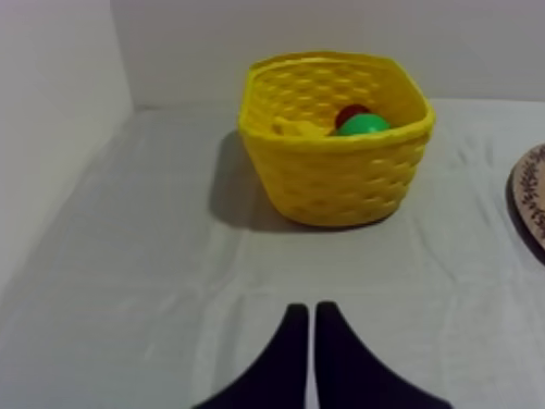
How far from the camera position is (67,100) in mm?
522

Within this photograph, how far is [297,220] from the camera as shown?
410mm

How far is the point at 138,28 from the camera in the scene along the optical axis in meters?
0.626

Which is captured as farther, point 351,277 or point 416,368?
point 351,277

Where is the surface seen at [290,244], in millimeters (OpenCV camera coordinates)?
(18, 38, 402)

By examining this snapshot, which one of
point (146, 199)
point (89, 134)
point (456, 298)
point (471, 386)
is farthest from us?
point (89, 134)

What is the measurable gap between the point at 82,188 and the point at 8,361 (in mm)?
275

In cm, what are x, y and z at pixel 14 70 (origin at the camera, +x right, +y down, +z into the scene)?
(-30.4, -15.6, 40.7)

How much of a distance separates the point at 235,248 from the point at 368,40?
1.297 ft

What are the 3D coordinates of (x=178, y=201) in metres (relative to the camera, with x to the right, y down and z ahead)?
(-0.108, -0.003, 0.481)

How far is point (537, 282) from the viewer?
0.312 meters

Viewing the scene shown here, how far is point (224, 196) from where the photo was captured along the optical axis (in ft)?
1.564

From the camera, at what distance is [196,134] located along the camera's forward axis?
1.999ft

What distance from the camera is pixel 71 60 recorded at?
521 mm

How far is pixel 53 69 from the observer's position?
1.586ft

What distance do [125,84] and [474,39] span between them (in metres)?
0.583

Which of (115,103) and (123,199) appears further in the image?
(115,103)

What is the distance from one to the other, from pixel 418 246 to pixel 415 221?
0.118 feet

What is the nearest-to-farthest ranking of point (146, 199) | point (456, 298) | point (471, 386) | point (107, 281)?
point (471, 386) < point (456, 298) < point (107, 281) < point (146, 199)

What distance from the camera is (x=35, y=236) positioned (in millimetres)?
448

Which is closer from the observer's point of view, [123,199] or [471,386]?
[471,386]

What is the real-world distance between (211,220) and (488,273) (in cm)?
28.3

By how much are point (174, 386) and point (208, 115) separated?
0.456 meters
